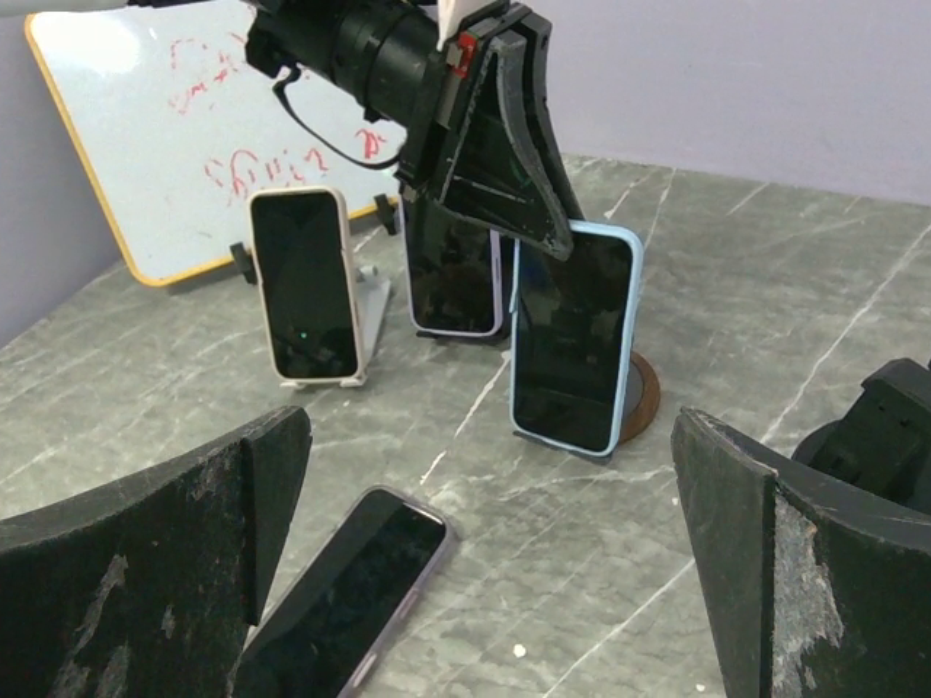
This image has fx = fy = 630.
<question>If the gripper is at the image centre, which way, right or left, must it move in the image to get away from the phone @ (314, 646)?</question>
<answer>right</answer>
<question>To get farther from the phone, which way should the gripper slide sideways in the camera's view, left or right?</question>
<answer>right</answer>
